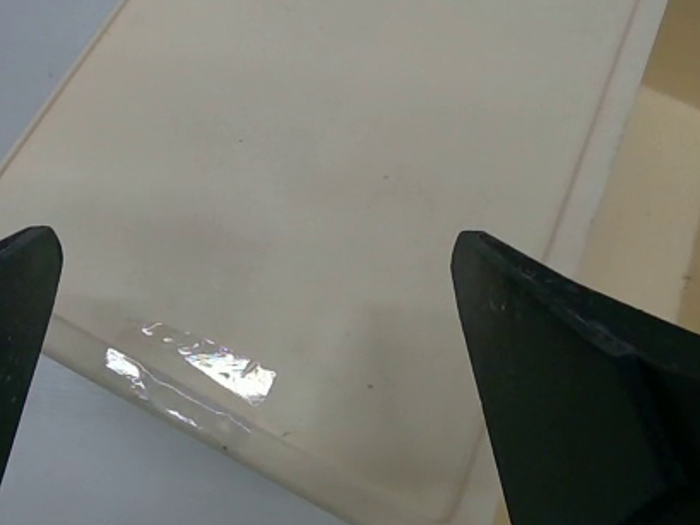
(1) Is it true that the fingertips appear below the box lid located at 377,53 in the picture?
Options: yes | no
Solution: yes
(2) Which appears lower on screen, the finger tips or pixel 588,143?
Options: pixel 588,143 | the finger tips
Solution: the finger tips
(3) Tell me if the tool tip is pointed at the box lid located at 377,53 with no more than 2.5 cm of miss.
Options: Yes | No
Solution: No
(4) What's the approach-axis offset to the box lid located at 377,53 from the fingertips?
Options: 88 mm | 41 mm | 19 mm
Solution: 88 mm
